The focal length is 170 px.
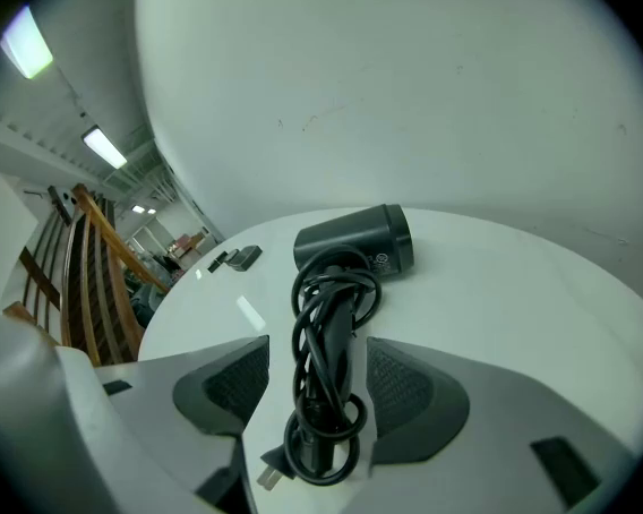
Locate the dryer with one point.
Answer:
(357, 243)

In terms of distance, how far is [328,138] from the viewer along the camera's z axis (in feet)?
0.88

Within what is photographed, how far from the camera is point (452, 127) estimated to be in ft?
0.46

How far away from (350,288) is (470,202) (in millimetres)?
212

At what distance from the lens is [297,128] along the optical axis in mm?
289

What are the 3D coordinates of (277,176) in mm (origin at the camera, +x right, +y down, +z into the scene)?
(-123, -229, 450)

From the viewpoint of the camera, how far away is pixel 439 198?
0.699 feet

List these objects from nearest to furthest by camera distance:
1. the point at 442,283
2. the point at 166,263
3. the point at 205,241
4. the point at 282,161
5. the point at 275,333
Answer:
1. the point at 442,283
2. the point at 275,333
3. the point at 282,161
4. the point at 166,263
5. the point at 205,241

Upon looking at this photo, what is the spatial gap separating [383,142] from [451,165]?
0.10 metres

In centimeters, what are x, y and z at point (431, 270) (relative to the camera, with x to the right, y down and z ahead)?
(11.8, 1.4, 16.5)

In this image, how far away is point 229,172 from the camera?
26.13 inches

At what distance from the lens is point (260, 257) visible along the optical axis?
0.37 metres

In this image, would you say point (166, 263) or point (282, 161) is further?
point (166, 263)

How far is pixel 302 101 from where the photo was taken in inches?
9.29

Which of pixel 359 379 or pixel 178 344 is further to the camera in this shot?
pixel 178 344

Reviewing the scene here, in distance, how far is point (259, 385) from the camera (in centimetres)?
7.5

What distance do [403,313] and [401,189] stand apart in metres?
0.20

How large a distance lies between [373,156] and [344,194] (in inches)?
4.24
